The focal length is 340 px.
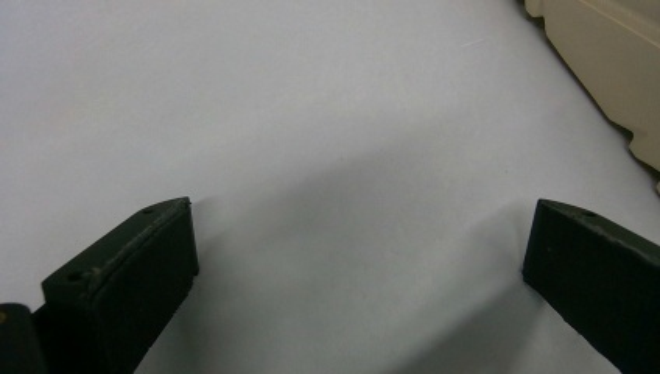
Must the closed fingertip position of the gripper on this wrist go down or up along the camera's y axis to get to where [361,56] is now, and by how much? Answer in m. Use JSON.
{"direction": "up", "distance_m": 0.058}

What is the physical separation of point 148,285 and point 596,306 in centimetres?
9.1

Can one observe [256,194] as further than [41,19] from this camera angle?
No

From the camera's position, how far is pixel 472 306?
89mm

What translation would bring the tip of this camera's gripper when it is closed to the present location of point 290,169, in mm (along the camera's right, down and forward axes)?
(-23, -12, 1)

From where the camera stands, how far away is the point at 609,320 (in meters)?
0.067

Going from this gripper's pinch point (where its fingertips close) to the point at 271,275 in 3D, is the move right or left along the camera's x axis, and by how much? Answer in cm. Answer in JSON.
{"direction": "left", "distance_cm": 2.7}

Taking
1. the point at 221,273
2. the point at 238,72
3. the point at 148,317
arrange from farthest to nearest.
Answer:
the point at 238,72, the point at 221,273, the point at 148,317

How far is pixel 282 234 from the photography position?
104mm

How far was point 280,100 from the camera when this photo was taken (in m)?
0.125

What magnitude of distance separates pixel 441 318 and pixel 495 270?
0.067ft

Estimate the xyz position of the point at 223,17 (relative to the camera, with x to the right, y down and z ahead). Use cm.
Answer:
(-4.5, -7.2, 14.4)

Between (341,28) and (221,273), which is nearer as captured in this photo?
(221,273)

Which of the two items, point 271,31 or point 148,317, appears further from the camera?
point 271,31

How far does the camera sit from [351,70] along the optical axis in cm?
13.1

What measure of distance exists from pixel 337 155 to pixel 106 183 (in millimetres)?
77

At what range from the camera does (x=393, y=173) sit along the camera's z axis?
0.113m

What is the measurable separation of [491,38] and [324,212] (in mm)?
104

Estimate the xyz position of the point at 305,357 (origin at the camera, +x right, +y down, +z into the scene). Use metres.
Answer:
(-0.006, 0.046, 0.090)

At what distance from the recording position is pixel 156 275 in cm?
6.8

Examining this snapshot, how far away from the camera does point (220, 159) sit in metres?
0.115

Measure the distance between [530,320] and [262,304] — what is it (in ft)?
0.229

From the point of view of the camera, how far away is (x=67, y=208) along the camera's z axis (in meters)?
0.099

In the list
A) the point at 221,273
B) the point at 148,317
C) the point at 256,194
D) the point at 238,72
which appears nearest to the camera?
the point at 148,317

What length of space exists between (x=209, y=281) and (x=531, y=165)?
0.104m

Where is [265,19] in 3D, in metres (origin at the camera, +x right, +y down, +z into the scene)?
(-0.027, -0.071, 0.143)

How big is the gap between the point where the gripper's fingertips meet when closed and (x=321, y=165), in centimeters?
1.9
